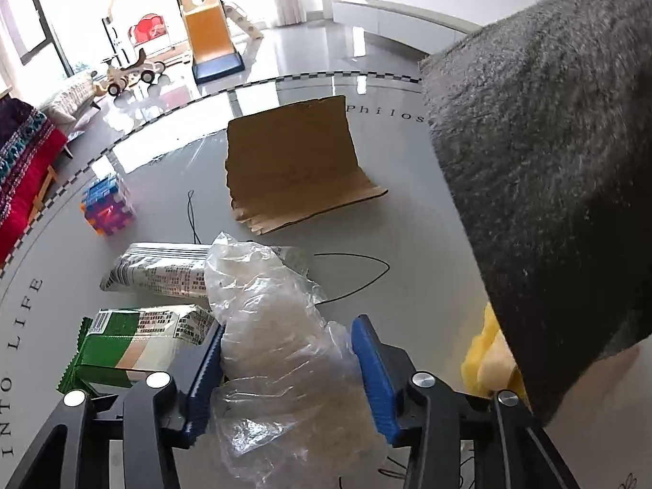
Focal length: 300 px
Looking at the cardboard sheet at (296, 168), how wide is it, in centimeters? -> 10.6
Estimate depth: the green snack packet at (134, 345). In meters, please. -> 0.113
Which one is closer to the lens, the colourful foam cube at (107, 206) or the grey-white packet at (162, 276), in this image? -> grey-white packet
